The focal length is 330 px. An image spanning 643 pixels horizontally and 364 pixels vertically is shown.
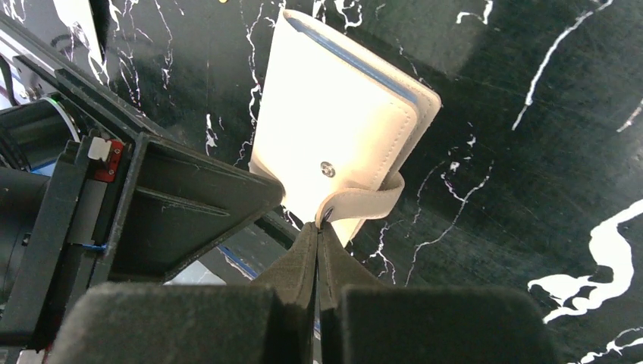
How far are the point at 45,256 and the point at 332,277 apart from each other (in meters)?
0.111

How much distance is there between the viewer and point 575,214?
0.123 m

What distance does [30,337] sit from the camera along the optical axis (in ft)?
0.374

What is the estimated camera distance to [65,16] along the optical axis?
260 millimetres

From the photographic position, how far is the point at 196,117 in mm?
231

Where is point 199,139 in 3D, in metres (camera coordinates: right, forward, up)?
(-0.090, 0.242, 0.034)

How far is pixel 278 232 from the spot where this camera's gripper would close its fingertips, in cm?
11.8

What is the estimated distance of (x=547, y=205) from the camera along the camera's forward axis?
5.03 inches

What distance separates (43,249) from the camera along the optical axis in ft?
0.393

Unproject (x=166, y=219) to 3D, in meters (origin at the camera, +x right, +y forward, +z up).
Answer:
(-0.072, 0.151, -0.016)

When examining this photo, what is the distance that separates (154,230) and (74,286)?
0.035 meters

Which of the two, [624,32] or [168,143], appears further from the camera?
[168,143]

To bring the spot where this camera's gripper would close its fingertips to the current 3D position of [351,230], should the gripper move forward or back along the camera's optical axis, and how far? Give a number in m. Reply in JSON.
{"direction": "forward", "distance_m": 0.030}

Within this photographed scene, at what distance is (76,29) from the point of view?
0.261 metres

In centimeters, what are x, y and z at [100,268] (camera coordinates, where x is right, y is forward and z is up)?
(-8.6, 12.6, -3.2)

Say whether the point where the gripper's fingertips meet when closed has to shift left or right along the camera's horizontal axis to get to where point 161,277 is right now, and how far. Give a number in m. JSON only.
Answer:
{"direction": "left", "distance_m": 0.070}

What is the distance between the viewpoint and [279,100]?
15.0 cm

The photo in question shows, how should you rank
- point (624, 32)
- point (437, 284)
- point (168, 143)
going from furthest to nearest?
point (437, 284)
point (168, 143)
point (624, 32)

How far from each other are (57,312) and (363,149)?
0.134 metres

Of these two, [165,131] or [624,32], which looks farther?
[165,131]

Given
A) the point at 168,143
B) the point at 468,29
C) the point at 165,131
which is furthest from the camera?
the point at 165,131

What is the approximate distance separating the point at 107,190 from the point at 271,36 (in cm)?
10.3

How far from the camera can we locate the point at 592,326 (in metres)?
0.142

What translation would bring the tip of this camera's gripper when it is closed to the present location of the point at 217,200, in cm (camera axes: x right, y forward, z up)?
(-5.1, 1.7, 1.1)

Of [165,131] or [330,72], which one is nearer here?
[330,72]

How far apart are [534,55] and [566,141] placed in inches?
1.26
